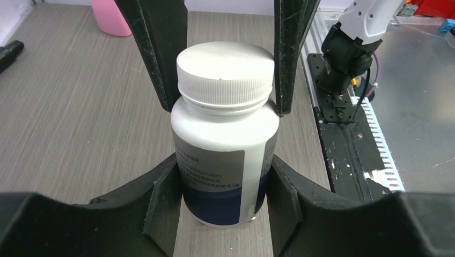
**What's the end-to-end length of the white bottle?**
Roughly 3.7 inches.

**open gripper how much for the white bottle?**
Close to 1.7 inches.

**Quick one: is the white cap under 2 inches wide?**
yes

